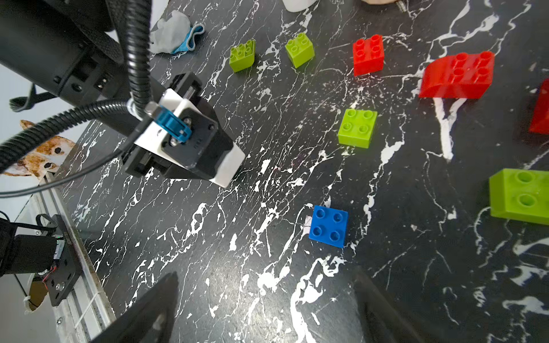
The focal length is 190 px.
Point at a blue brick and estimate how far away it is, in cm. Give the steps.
Location: (328, 226)
Opposite edges: (311, 223), (346, 230)
Apparent size = sqrt((346 - 311)^2 + (230 - 223)^2) = 36 px
Real size: about 3.2 cm
Distance = focal length * real size / apparent size = 190 * 3.2 / 36 = 16.9 cm
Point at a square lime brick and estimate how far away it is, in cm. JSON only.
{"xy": [356, 127], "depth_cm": 20.2}
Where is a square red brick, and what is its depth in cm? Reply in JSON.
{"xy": [368, 55], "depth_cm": 22.6}
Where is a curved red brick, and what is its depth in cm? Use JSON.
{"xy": [457, 76], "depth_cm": 17.5}
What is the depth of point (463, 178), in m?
0.168
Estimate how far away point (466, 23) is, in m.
0.210
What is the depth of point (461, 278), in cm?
14.9
